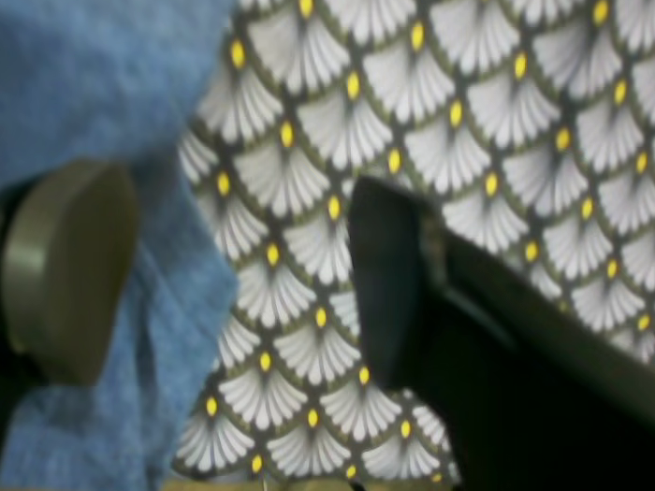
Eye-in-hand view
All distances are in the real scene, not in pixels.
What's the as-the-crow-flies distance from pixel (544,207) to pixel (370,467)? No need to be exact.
Approx. 0.12 meters
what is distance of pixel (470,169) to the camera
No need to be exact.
Approx. 0.19 meters
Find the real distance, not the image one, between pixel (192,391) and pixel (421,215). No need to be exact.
Approx. 0.12 meters
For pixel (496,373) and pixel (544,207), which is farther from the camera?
Pixel (544,207)
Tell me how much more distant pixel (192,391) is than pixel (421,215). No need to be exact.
Approx. 0.08 meters
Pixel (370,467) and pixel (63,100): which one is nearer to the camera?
Pixel (63,100)
